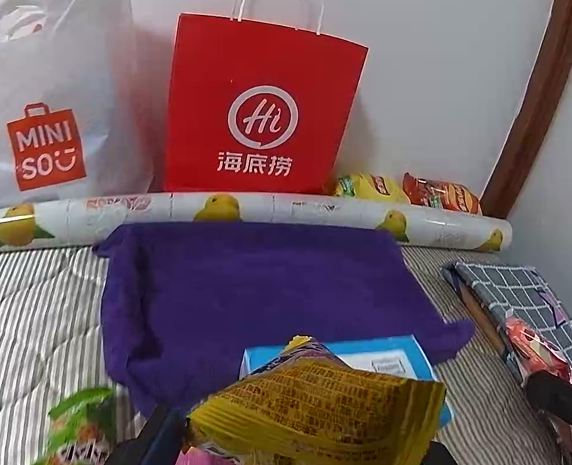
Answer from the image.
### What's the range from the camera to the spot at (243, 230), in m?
0.444 meters

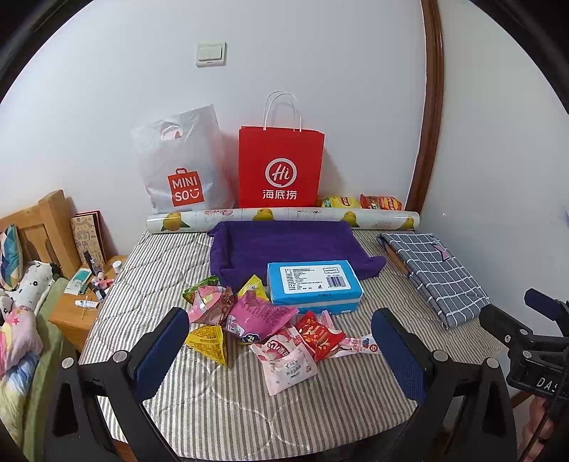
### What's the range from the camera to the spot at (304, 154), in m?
0.546 meters

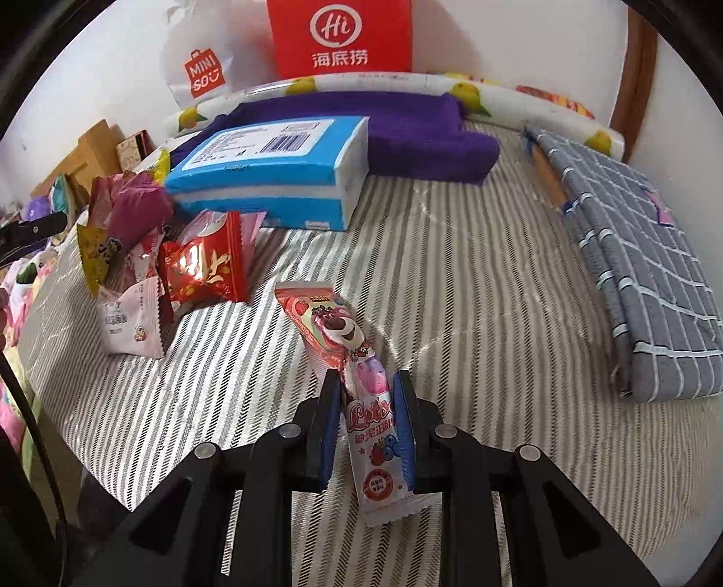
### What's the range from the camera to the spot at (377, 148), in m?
0.216 meters

